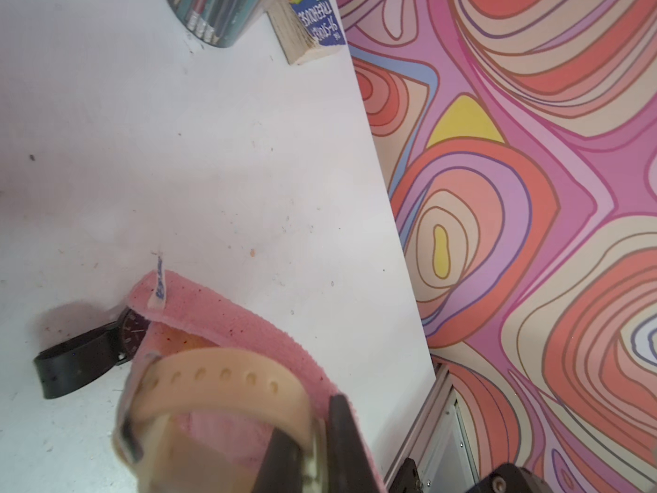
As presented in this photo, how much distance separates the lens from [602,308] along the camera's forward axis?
46.8 cm

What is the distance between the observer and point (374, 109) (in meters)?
0.591

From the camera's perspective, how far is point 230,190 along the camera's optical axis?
11.71 inches

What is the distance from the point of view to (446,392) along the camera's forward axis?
2.011ft

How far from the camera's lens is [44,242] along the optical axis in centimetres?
18.4

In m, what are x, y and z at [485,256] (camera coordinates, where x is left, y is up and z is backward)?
(-0.259, -0.014, -0.542)

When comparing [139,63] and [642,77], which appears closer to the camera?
[139,63]

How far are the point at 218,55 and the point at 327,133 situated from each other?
0.174 metres

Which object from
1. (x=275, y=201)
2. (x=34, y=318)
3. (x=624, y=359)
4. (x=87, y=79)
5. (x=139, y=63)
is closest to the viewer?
(x=34, y=318)

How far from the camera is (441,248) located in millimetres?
583

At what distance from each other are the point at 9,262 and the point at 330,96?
0.405m

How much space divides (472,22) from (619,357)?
0.499 meters

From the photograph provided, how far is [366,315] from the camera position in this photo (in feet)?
1.469

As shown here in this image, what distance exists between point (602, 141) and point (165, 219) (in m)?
0.526

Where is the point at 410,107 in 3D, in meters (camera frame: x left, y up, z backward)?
(-0.142, 0.228, -0.552)

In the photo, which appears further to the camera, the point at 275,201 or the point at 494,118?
the point at 494,118

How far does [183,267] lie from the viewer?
0.825ft
